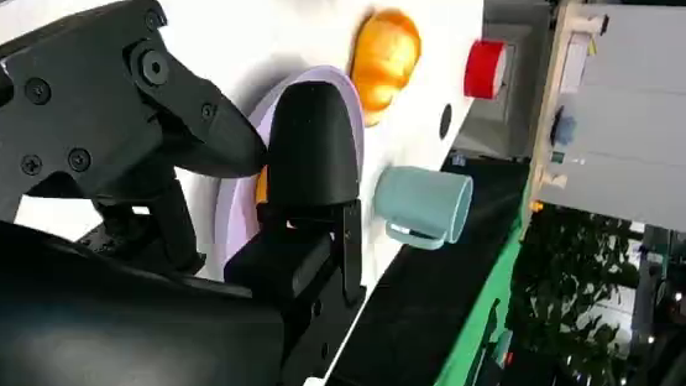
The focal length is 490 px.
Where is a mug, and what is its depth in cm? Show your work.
Position in the image: (423, 204)
Endpoints: (373, 200), (467, 216)
Size in pixels = √((467 − 373)² + (216 − 200)²) = 95 px
True size ≈ 11.3 cm
Depth = focal length × true size / size in pixels = 490 × 11.3 / 95 = 58.3 cm
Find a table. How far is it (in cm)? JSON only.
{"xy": [439, 46], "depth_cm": 63.6}
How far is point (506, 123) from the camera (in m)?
2.12
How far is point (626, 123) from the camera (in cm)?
215.5
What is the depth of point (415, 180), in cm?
54.7
